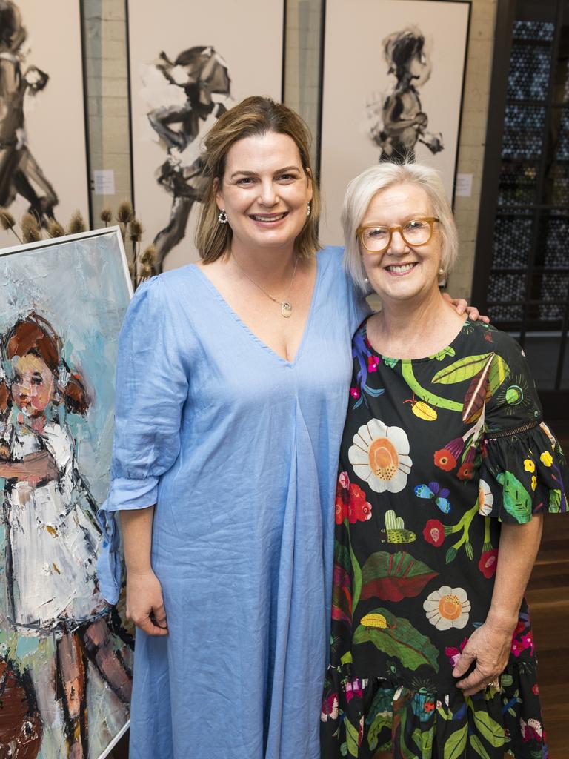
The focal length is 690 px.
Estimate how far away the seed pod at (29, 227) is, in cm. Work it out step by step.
Opposite edges: (28, 212), (31, 242)
Physical span: about 8.5 cm
Span in the image = sqrt((31 - 28)^2 + (242 - 212)^2) = 30 px
Distance = focal length * physical span / span in the image = 690 * 8.5 / 30 = 195.5 cm
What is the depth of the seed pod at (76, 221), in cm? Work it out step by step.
Opposite edges: (76, 211), (76, 233)
Physical span: about 7.0 cm
Span in the image = 233 - 211 = 22 px
Distance = focal length * physical span / span in the image = 690 * 7.0 / 22 = 219.5 cm
